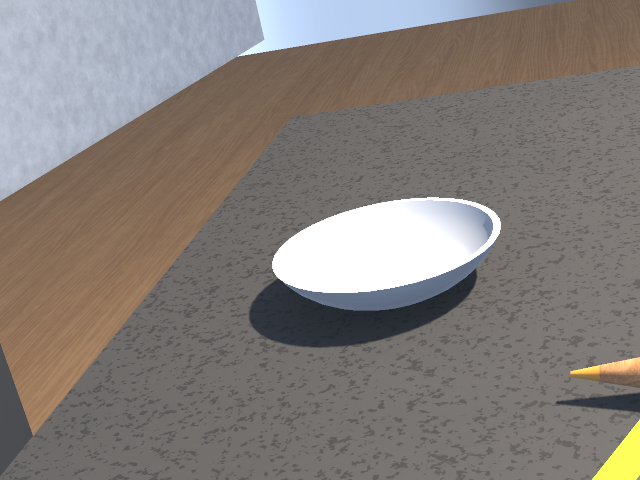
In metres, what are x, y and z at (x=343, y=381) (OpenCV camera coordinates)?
(0.008, 0.050, 0.371)

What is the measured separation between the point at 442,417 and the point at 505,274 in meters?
0.105

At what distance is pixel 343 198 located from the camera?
55.3 cm

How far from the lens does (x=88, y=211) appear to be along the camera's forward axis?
3.314m

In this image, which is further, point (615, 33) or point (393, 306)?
point (615, 33)

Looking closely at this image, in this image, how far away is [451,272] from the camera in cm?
39.3

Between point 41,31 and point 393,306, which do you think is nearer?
point 393,306

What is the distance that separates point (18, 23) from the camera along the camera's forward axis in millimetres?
3773

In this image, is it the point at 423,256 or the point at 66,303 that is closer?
the point at 423,256

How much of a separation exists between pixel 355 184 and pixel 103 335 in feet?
6.254

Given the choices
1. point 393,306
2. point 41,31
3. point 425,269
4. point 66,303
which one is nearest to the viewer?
point 393,306

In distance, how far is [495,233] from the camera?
1.361ft

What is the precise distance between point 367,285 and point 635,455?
202mm

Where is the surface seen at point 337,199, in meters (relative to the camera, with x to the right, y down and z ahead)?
(0.009, -0.021, 0.554)

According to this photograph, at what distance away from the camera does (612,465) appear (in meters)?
0.239

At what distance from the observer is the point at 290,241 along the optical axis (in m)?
0.454

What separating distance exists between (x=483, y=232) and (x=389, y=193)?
0.118m

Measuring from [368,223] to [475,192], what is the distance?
0.075 metres

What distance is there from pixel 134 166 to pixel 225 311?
10.899ft

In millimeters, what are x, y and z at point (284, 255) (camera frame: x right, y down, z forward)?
(-15, 6, 443)

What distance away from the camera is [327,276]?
1.472ft

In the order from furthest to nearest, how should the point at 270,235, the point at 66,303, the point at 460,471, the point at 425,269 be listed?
the point at 66,303, the point at 270,235, the point at 425,269, the point at 460,471

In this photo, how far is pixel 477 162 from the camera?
56.2 centimetres
